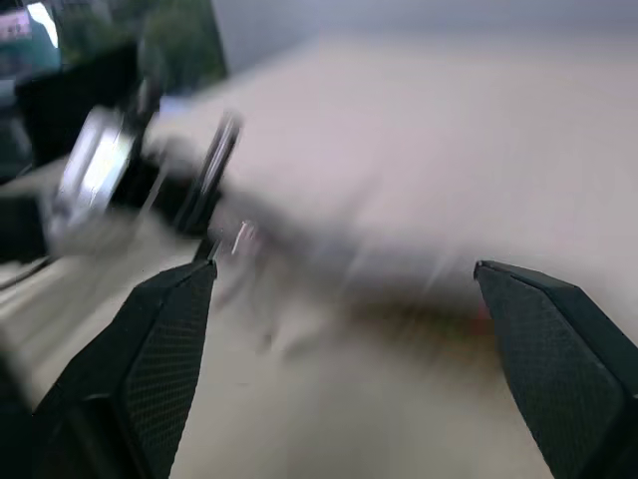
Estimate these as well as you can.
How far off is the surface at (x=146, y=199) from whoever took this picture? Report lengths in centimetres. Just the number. 23.3
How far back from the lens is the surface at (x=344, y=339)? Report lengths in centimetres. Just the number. 24.6
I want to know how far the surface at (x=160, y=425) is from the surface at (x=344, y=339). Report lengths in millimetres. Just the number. 187
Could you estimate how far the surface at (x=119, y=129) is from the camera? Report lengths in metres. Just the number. 0.192
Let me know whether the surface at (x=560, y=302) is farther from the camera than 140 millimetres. No.
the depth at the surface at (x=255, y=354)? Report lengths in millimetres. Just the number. 247
